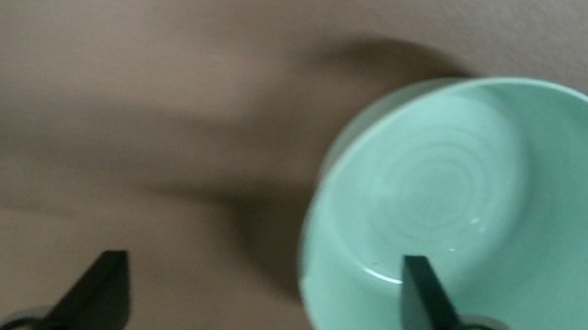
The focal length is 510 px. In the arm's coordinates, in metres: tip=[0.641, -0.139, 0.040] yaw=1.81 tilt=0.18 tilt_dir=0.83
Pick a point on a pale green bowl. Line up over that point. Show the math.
Pale green bowl: pixel (505, 181)
Going straight down, the gripper lands at: (260, 222)
Gap right in the image: about 0.102 m
Gap up in the image: about 0.012 m
Image right, in the arm's axes = (cos(yaw), sin(yaw)) = (cos(1.81), sin(1.81)) = (-0.237, 0.972)
Image up, in the arm's axes = (-sin(yaw), cos(yaw)) = (-0.972, -0.237)
Move = gap right * image right + gap up * image up = 0.102 * (-0.237, 0.972) + 0.012 * (-0.972, -0.237) = (-0.036, 0.096) m
New position = tip + move = (0.641, -0.139) + (-0.036, 0.096) = (0.605, -0.043) m
Length of the move = sqrt((-0.036)^2 + 0.096^2) = 0.103 m
Already lined up (within 0.02 m)? 0.103 >= 0.02, so no
